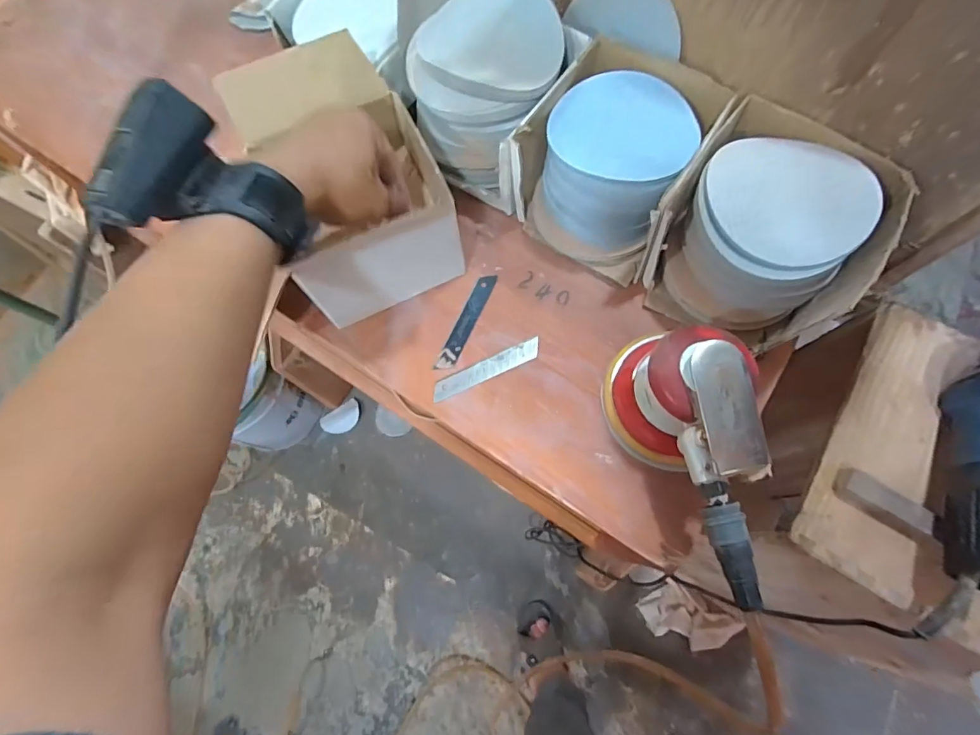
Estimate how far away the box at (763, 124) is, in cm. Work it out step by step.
Endpoints: (787, 109), (680, 322)
True size ≈ 19.5 cm
Size in the image = √((787 - 680)² + (322 - 109)²) = 238 px
Focal length ≈ 470 px
Distance = focal length · true size / size in the image = 470 · 19.5 / 238 = 38.5 cm
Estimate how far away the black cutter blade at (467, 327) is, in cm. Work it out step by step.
Endpoints: (491, 274), (442, 369)
True size ≈ 9.7 cm
Size in the image = √((491 - 442)² + (369 - 274)²) = 107 px
Distance = focal length · true size / size in the image = 470 · 9.7 / 107 = 42.6 cm
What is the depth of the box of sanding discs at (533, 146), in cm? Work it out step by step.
Endpoints: (649, 54), (540, 240)
True size ≈ 19.0 cm
Size in the image = √((649 - 540)² + (240 - 54)²) = 216 px
Distance = focal length · true size / size in the image = 470 · 19.0 / 216 = 41.3 cm
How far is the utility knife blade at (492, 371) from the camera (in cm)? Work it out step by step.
Endpoints: (433, 394), (539, 345)
True size ≈ 10.1 cm
Size in the image = √((539 - 433)² + (394 - 345)²) = 117 px
Distance = focal length · true size / size in the image = 470 · 10.1 / 117 = 40.6 cm
